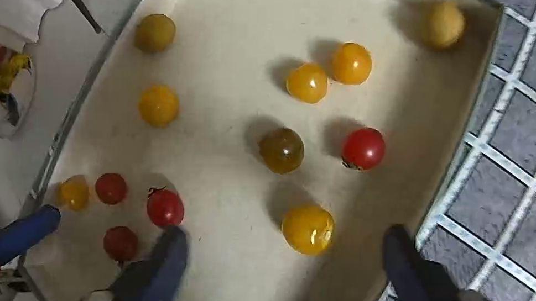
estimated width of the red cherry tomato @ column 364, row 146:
0.020 m
